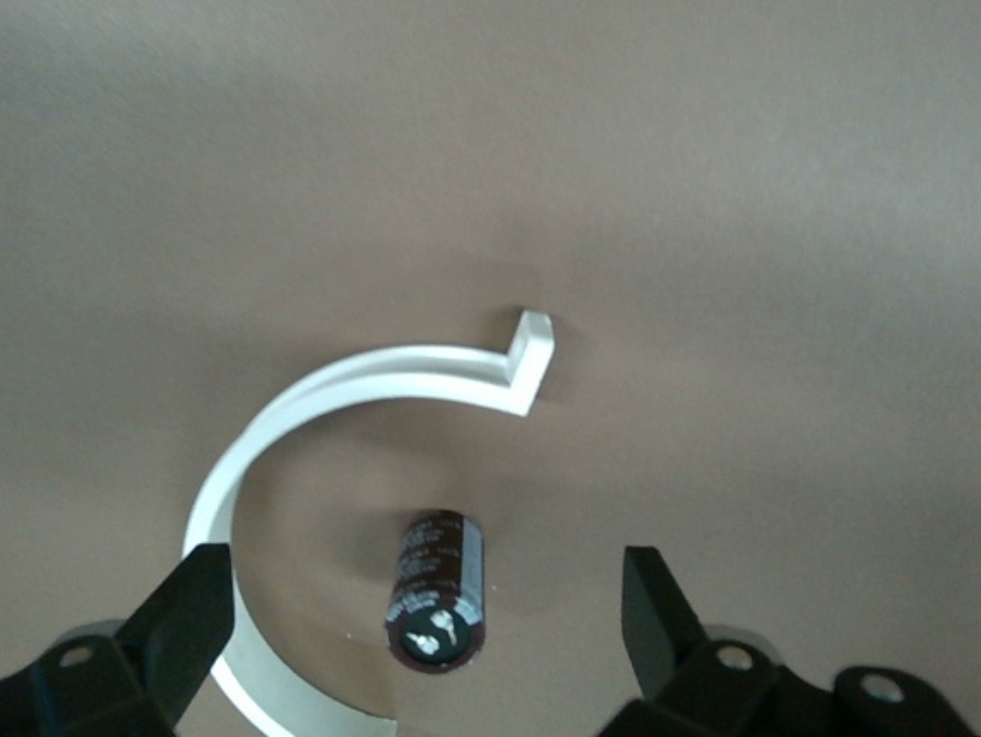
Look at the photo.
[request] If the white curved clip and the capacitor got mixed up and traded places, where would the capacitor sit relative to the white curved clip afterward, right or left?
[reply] left
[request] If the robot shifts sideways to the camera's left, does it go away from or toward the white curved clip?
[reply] toward
